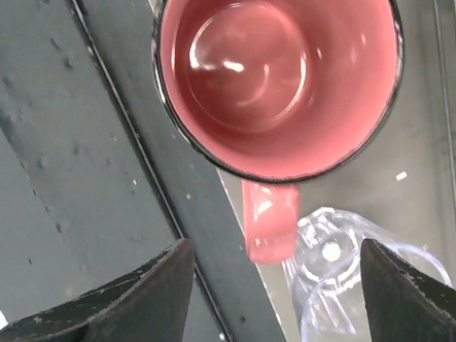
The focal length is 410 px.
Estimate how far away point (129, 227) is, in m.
0.25
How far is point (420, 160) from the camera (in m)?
0.29
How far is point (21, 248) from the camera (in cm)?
23.9
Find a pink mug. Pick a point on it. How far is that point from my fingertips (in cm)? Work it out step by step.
Where the fingertips would meet: at (277, 247), depth ≈ 14.9 cm
Pink mug: at (279, 40), depth ≈ 23.7 cm
Forward = object depth - fingertip depth = 23.7 - 14.9 = 8.8 cm
Right of the fingertips ≈ -0.1 cm
Down from the fingertips ≈ -11.0 cm
Distance = √(forward² + right² + down²) = √(8.8² + (-0.1)² + (-11.0)²) = 14.1 cm
